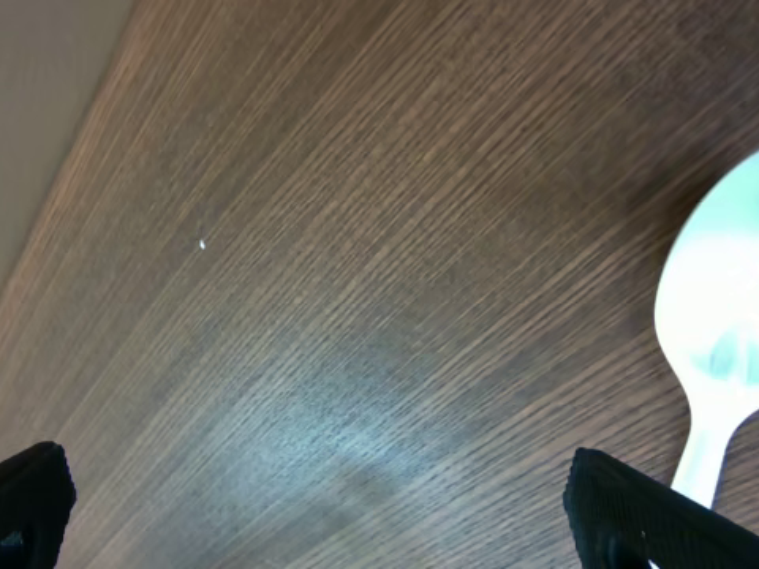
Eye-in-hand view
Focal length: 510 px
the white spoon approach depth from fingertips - 0.040 metres
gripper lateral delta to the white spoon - Right: 0.103 metres
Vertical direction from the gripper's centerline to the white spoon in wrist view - Up
